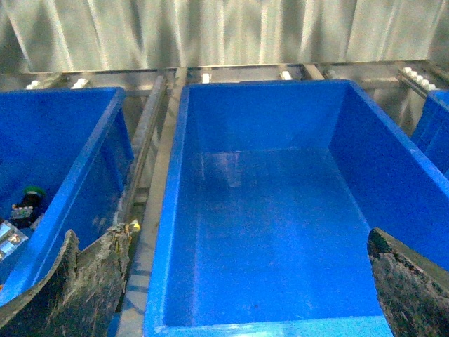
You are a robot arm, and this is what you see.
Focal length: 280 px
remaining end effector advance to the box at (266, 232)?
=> 31.5 cm
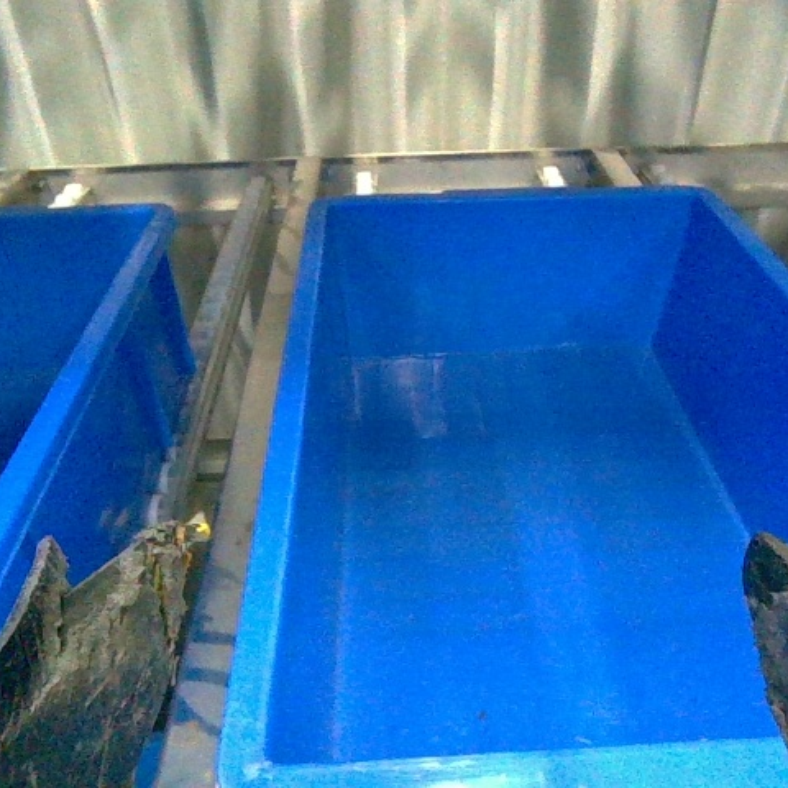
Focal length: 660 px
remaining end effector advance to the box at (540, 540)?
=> 31.4 cm
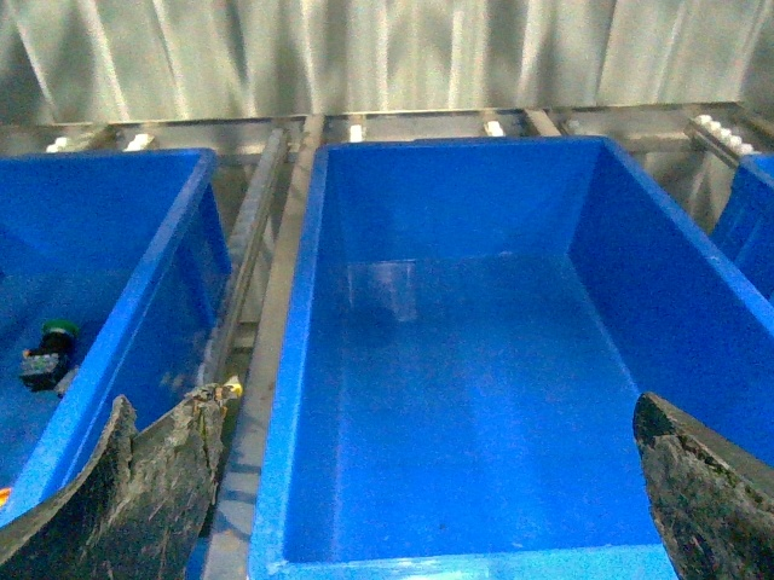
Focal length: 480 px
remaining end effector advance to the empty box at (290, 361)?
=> 19.6 cm
